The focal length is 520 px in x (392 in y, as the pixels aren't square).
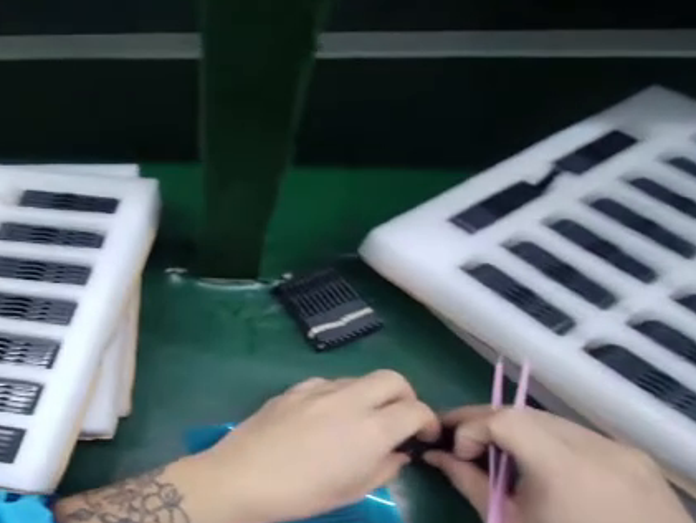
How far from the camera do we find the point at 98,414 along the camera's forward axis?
0.255m

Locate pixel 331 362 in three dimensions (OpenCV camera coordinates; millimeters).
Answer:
(-7, 88, 366)

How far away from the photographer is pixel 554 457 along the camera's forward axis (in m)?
0.263

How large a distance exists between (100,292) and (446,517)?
0.912 ft

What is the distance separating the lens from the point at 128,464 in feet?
0.921

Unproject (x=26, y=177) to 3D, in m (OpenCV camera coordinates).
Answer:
(-0.200, -0.080, 0.321)

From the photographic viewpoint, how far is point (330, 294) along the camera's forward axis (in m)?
0.377

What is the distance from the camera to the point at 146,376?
1.074 feet

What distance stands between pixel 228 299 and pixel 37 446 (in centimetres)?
20.4

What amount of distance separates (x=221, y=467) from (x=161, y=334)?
0.497ft

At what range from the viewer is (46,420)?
8.43 inches

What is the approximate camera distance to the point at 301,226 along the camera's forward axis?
451 mm

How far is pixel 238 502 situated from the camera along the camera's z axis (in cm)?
22.3

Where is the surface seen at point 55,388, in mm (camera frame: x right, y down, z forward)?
(-139, 78, 226)

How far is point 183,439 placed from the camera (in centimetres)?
30.2
